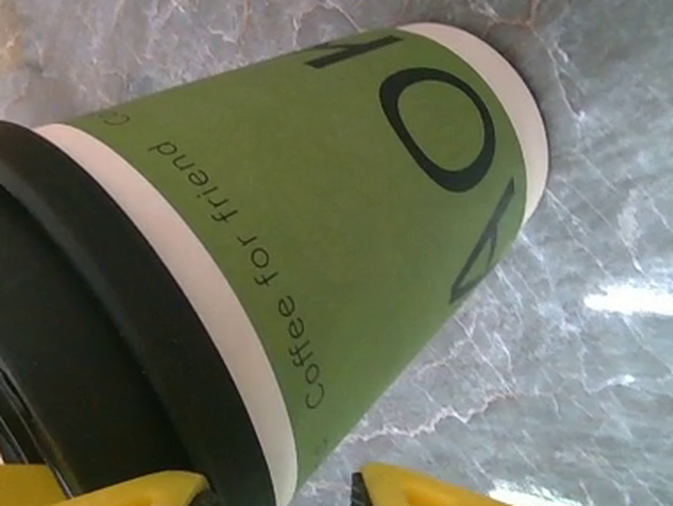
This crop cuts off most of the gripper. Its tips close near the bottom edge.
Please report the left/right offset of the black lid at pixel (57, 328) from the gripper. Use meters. 0.028 m to the left
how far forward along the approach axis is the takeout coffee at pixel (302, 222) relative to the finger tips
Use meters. 0.026 m
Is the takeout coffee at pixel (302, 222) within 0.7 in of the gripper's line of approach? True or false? False
